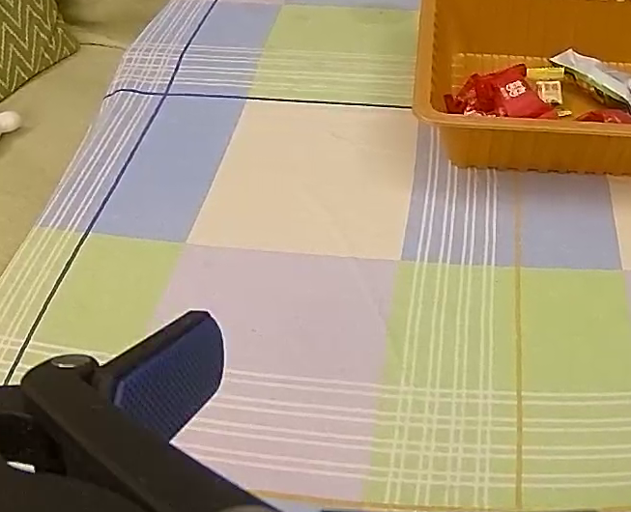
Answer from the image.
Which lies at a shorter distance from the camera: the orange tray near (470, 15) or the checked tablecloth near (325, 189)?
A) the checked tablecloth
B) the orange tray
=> A)
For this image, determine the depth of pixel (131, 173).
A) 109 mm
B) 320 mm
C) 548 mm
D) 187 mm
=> C)
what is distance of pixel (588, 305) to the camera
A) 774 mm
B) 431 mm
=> B)
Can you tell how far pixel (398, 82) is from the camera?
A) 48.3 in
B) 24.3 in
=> B)
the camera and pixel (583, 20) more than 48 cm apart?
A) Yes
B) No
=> A)
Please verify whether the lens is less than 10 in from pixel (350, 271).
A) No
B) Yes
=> A)
